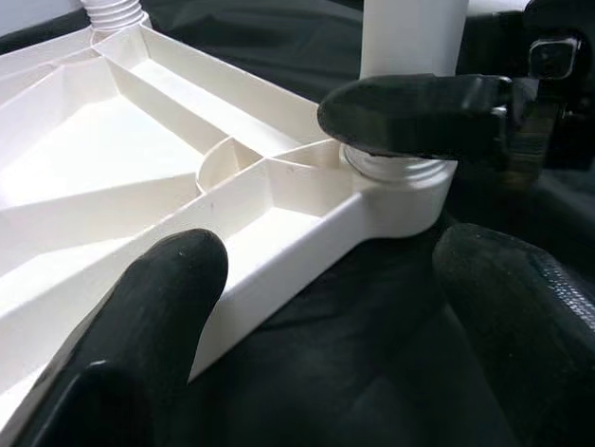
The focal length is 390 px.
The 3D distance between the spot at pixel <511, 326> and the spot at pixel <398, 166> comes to 78 millimeters.
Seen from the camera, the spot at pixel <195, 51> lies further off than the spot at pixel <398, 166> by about 128 millimeters.
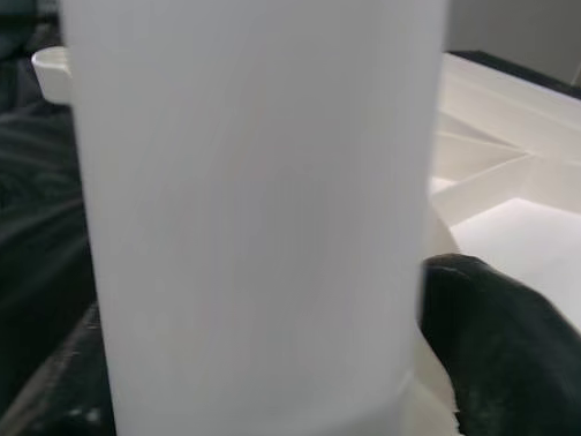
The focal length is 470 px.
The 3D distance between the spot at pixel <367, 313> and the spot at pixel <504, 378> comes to 24 millimeters.
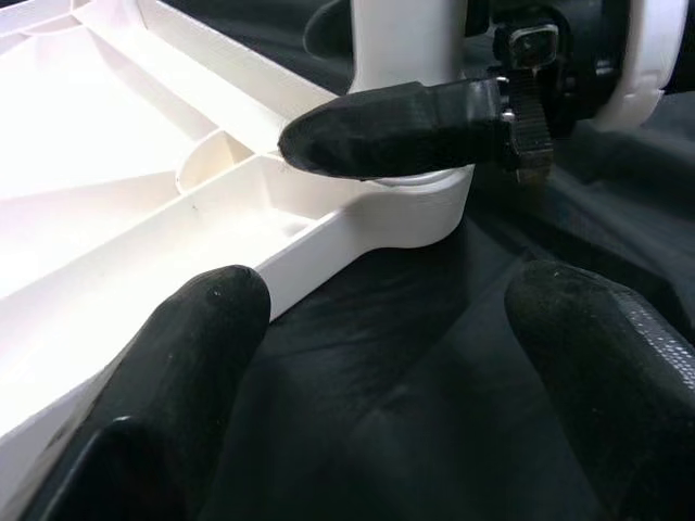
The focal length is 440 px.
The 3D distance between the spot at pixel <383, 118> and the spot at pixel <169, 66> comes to 198 millimeters.
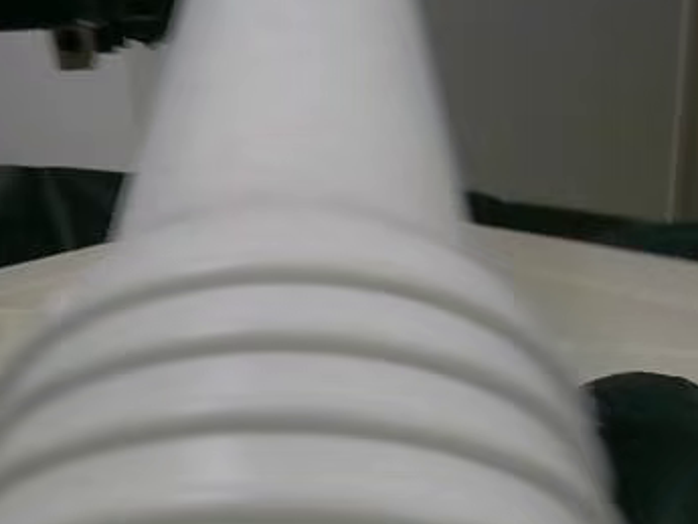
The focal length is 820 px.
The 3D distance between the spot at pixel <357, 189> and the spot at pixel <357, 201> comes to 2 millimeters.
